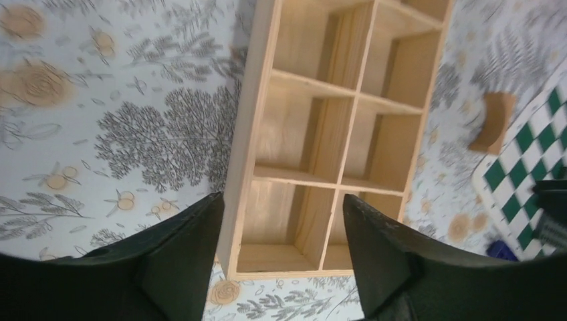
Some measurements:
* **nearest to cam (the point at x=162, y=288|the point at x=91, y=210):** The point at x=162, y=288.
* **nearest to cam (the point at x=279, y=297|the point at x=101, y=172):** The point at x=101, y=172.
* **nearest to cam (the point at x=353, y=131|the point at x=522, y=80):** The point at x=353, y=131.
* **the point at x=229, y=147 camera range:** 25.0 cm.
